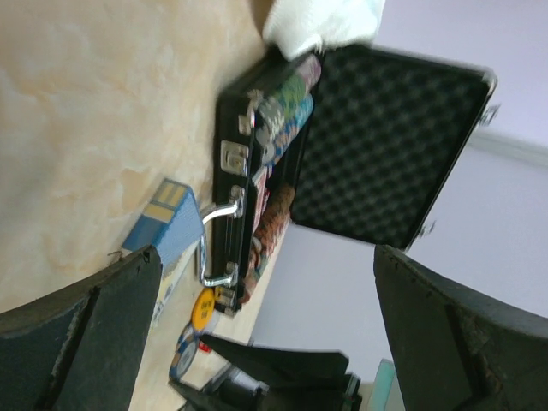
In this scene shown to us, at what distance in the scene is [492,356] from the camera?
0.236 ft

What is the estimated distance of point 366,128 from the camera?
50.5 cm

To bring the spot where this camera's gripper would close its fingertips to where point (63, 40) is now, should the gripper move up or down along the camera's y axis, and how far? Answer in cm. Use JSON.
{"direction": "up", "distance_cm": 8.4}

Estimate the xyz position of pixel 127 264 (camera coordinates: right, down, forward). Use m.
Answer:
(-0.047, 0.019, 0.116)

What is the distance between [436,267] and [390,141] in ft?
1.939

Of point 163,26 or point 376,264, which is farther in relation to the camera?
point 163,26

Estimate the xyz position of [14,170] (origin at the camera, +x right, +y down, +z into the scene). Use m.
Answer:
(-0.100, -0.013, 0.139)

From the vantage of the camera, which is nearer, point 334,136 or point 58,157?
point 58,157

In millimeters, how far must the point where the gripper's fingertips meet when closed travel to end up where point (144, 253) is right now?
47

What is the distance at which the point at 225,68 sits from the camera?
0.974 feet

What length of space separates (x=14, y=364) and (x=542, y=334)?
0.091 meters

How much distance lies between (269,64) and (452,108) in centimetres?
24.7

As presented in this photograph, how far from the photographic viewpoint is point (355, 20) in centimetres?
38.8

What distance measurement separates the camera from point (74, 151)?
0.543 ft

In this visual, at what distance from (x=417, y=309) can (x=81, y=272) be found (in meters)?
0.173

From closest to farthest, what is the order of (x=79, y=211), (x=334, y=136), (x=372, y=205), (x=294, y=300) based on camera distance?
(x=79, y=211) → (x=334, y=136) → (x=372, y=205) → (x=294, y=300)

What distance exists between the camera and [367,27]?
1.377 ft

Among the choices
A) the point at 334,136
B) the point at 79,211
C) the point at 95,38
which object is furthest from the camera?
the point at 334,136

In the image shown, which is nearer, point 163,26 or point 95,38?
point 95,38

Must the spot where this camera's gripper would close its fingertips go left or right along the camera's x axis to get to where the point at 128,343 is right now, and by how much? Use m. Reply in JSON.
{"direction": "left", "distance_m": 0.042}

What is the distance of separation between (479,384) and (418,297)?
3.2 cm

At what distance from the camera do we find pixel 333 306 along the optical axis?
3.299 ft

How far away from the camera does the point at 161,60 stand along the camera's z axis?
208mm

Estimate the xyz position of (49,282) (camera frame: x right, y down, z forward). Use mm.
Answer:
(-109, 37, 176)

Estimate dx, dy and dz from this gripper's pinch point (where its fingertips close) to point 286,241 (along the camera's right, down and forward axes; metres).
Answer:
(0.038, 0.084, 0.904)

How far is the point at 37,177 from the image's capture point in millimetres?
150

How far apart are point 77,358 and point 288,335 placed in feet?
3.259
